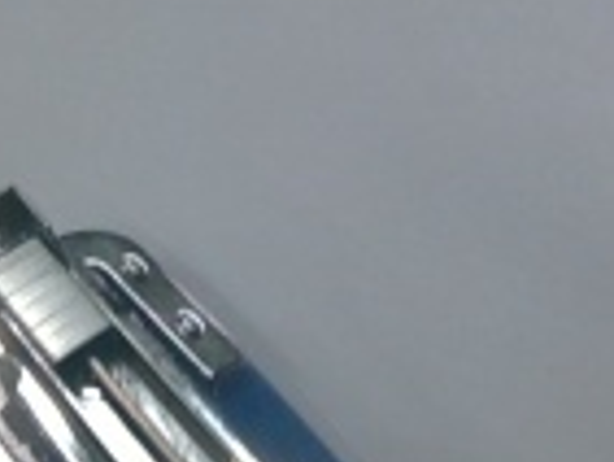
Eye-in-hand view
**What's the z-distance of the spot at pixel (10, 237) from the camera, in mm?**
approximately 162 millimeters

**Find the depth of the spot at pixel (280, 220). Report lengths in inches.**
approximately 8.5 inches

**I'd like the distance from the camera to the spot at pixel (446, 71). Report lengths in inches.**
approximately 9.8 inches

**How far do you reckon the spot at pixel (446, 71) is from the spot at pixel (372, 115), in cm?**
approximately 2.6 centimeters

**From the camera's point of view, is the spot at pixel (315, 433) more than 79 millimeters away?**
yes

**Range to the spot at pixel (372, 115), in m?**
approximately 0.237 meters

